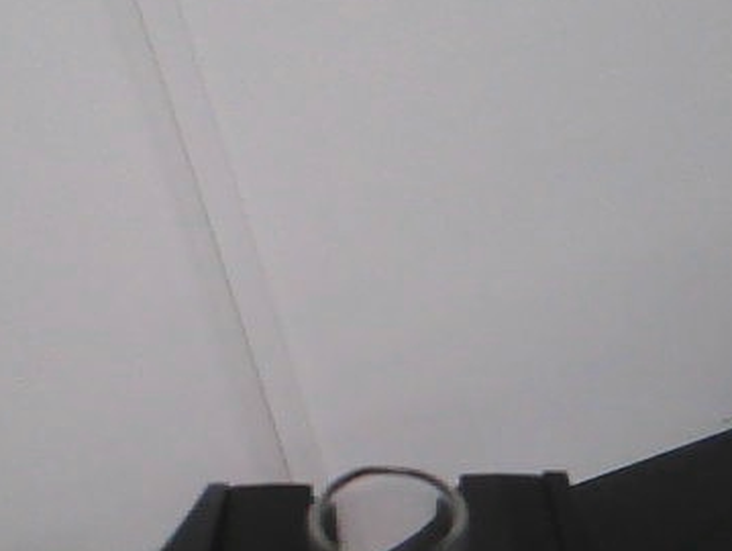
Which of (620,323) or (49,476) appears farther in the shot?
(620,323)

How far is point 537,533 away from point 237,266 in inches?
25.64

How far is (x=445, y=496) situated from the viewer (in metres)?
0.106

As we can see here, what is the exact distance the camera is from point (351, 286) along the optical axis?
30.25 inches

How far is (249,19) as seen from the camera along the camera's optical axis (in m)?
0.711

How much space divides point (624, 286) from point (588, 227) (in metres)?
0.062

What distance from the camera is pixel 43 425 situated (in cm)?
73.6

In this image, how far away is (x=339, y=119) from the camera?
74.0 cm

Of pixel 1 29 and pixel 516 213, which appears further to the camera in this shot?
pixel 516 213

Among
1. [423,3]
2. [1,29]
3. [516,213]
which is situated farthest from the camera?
[516,213]

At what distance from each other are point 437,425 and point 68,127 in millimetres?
363

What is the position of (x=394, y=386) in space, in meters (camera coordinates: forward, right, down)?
(0.795, 0.024, 0.089)

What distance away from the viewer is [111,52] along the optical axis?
0.694 metres

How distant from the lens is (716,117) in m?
0.809

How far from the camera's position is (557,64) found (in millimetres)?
769

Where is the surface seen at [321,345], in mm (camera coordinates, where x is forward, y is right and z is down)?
(773, -34, 55)

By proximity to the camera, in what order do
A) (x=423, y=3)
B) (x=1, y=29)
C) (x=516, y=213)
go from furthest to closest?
1. (x=516, y=213)
2. (x=423, y=3)
3. (x=1, y=29)

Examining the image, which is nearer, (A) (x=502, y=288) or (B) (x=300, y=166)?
(B) (x=300, y=166)

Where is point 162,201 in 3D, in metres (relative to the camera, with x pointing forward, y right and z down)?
(0.722, -0.145, -0.053)

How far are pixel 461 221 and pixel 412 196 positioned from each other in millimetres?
44

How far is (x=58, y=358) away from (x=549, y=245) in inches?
15.12

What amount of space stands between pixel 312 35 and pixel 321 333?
22.1 centimetres

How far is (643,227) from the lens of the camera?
0.815 metres
